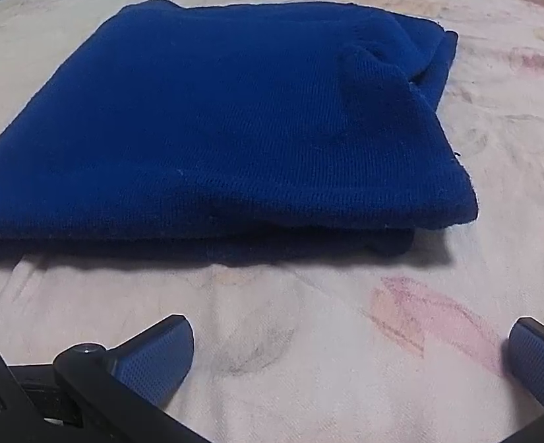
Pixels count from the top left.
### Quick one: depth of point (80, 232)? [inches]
6.8 inches

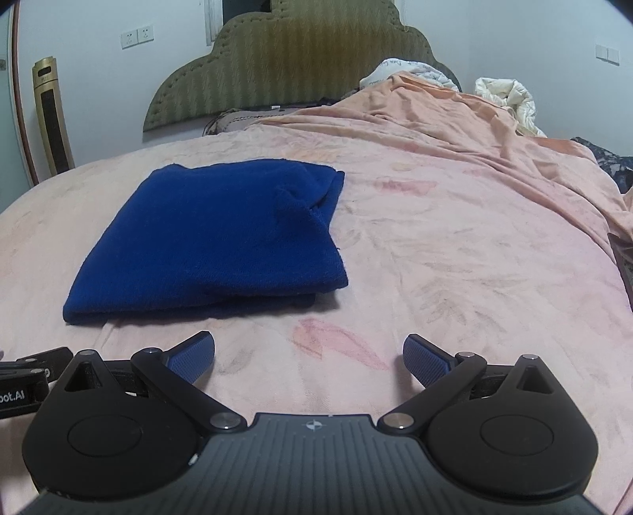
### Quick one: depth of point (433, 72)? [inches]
31.1 inches

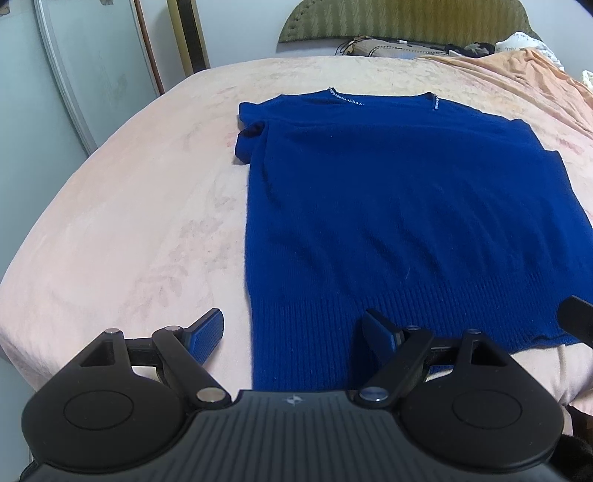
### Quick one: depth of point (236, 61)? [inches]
50.8 inches

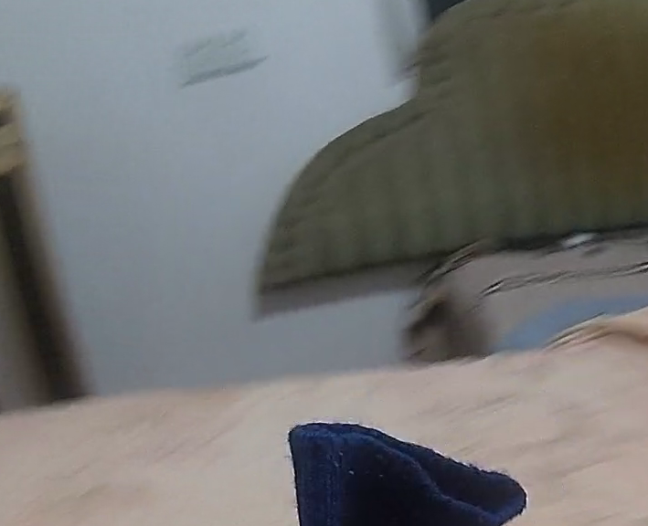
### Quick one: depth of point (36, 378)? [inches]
49.4 inches

